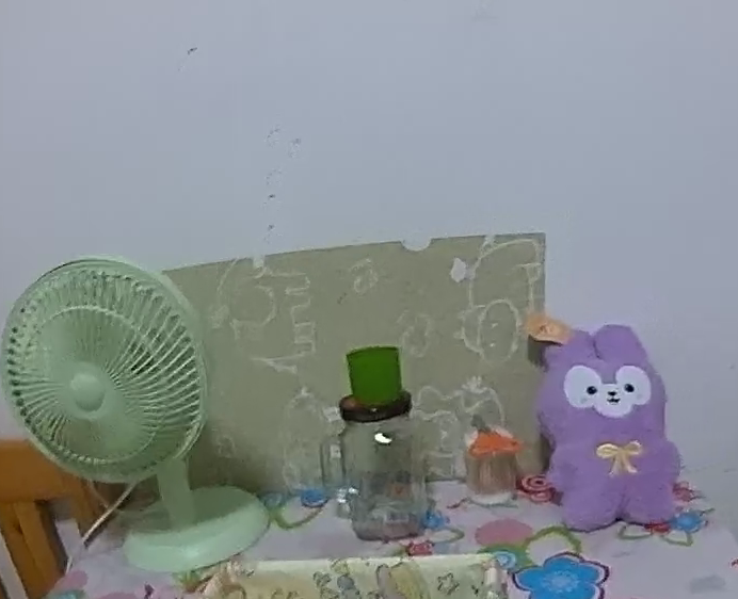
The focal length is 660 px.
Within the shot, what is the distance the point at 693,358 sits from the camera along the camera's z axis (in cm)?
69.7

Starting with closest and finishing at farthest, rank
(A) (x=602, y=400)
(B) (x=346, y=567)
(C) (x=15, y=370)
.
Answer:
(B) (x=346, y=567)
(C) (x=15, y=370)
(A) (x=602, y=400)

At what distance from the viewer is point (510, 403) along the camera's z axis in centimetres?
73.7

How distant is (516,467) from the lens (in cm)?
73.7

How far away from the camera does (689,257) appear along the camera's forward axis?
0.682 meters

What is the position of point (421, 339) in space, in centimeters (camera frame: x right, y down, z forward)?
(6.0, 4.5, 74.1)

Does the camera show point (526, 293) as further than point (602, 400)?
Yes

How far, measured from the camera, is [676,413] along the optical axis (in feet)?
2.320

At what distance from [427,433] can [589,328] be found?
223 millimetres

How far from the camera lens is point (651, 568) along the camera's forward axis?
49.8cm

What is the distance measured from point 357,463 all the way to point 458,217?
285 mm

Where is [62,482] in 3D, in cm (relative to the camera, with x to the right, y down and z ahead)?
(-41.9, 21.4, 78.9)

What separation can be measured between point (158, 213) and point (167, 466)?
307 mm

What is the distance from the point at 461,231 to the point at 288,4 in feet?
1.101

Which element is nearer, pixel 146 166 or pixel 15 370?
pixel 15 370

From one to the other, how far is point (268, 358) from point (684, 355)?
19.14 inches

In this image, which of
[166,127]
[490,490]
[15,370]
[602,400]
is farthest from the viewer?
[166,127]

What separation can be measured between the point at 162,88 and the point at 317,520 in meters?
0.534

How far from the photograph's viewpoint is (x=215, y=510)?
704 millimetres

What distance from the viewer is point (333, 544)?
0.636m

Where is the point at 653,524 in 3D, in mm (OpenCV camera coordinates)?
(277, 216, 571)

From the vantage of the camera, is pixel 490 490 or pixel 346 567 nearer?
pixel 346 567

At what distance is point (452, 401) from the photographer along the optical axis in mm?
746
